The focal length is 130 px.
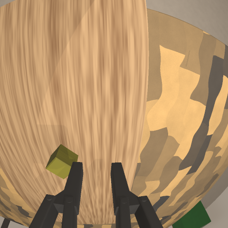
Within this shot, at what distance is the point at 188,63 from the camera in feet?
0.41

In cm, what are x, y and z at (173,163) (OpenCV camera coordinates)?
(9.8, 7.9, 18.2)

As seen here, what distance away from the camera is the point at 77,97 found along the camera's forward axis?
12.4cm

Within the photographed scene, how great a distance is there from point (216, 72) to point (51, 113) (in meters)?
0.22

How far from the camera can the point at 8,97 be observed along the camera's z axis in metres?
0.11

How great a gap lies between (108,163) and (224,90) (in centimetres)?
20.8

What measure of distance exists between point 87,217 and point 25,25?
0.39 meters

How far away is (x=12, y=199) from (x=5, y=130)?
0.24 metres

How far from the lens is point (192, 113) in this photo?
0.15 m

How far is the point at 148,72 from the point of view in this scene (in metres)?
0.12

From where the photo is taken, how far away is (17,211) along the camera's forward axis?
0.764ft

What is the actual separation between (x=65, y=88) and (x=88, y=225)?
0.39m

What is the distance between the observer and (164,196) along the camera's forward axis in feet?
0.75

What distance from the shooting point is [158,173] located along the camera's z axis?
0.19m

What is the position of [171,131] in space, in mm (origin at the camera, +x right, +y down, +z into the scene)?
(76, 23, 156)

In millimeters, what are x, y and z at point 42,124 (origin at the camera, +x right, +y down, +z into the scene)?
(-82, 12, 131)

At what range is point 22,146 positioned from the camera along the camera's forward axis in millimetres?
139
